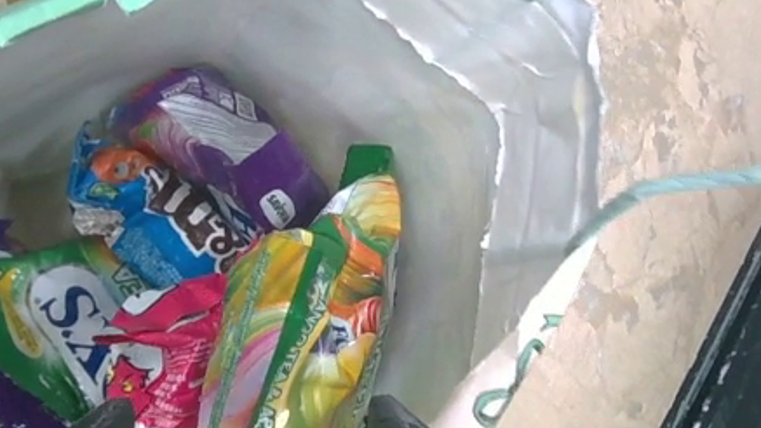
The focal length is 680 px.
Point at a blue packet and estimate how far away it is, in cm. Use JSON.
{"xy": [180, 232], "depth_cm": 24.6}
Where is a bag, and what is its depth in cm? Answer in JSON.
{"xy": [370, 13], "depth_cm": 20.1}
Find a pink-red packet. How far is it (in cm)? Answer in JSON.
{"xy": [168, 327], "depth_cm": 21.9}
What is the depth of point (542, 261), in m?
0.178
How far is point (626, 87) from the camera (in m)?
0.467
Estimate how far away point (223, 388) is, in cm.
18.8
